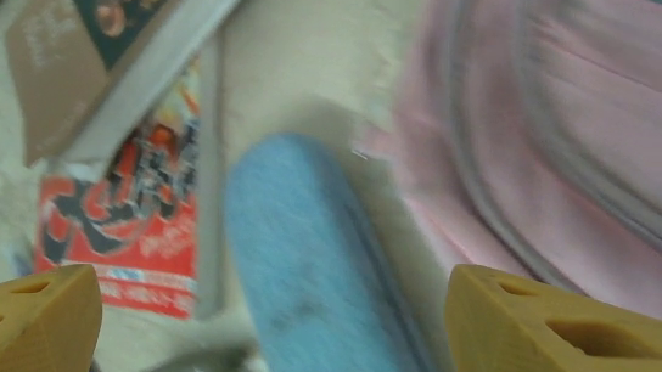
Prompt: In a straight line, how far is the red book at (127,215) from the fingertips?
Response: 19.2 cm

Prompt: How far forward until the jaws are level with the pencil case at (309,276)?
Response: 6.6 cm

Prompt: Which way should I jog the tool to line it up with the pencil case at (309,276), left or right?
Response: right

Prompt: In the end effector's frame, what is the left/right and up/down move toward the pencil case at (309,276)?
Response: right: 1.2 cm / down: 6.0 cm

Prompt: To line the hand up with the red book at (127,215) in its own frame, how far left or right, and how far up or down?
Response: left: 8.4 cm / down: 9.3 cm

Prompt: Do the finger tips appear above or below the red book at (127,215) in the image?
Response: below

